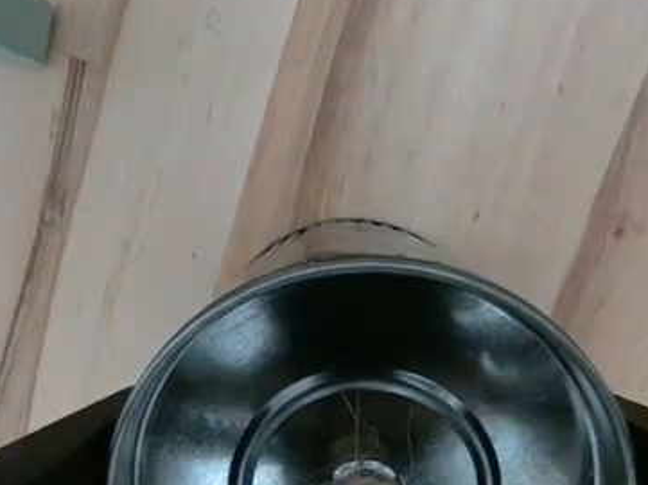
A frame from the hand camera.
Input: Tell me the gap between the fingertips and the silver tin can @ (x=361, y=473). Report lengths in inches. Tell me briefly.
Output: The distance from the fingertips to the silver tin can @ (x=361, y=473) is 0.9 in.
